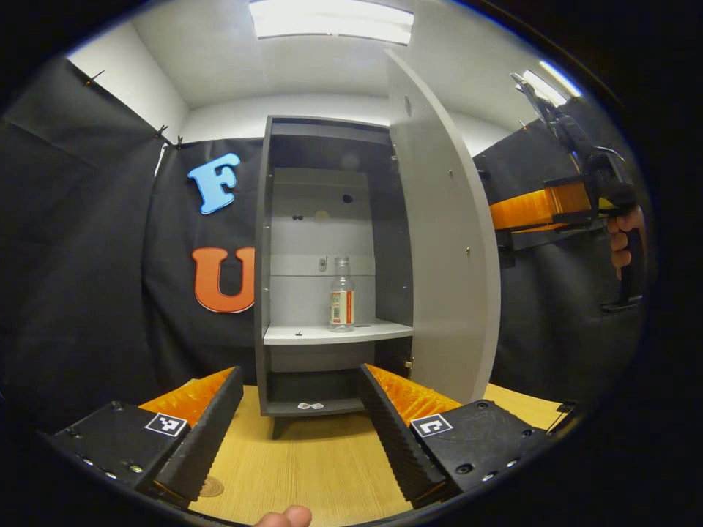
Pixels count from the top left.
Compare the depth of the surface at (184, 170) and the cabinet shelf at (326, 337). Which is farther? The surface at (184, 170).
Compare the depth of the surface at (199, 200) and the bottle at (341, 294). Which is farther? The surface at (199, 200).
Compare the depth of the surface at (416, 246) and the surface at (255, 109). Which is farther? The surface at (255, 109).
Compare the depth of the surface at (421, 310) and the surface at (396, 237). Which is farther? The surface at (396, 237).
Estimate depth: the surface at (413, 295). Approximately 52.5 cm.
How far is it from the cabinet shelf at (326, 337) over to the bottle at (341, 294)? Approximately 13.2 cm.
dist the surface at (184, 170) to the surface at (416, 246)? Approximately 114.1 cm.
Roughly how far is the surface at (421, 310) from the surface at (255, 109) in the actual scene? Approximately 234.1 cm.
